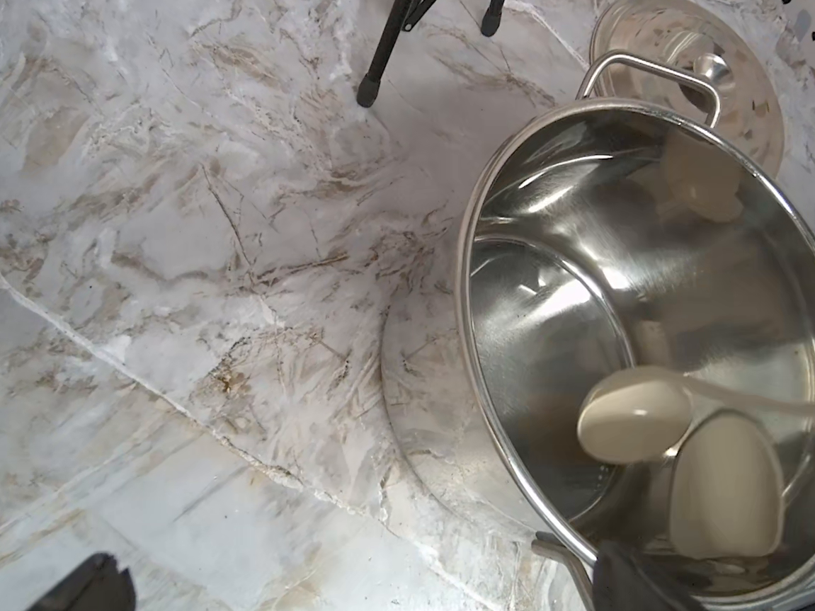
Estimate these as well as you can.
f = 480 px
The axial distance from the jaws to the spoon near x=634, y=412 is 169 millimetres.
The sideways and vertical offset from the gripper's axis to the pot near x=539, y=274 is 164 millimetres to the right and 88 millimetres down.
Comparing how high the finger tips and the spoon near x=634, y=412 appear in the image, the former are lower.
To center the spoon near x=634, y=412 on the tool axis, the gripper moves 166 millimetres to the right and 98 millimetres down.
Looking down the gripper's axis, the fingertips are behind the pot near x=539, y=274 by 344 millimetres.
